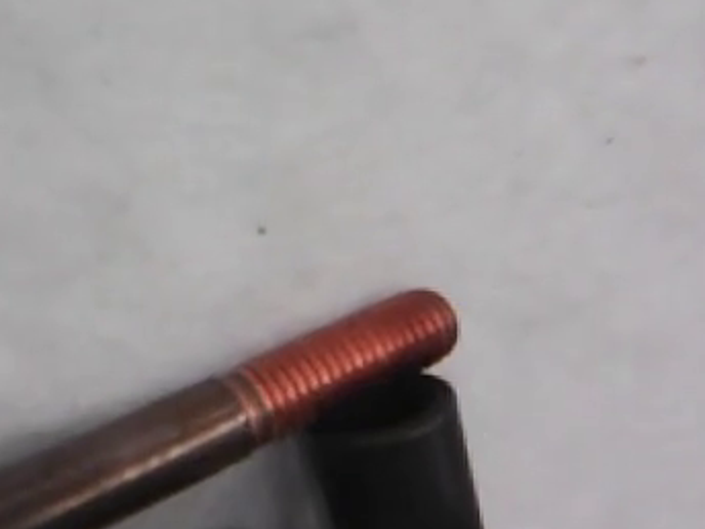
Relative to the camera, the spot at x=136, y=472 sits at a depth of 10cm.
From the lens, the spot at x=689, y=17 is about 14cm away.
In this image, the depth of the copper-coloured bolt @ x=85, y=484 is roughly 10cm.
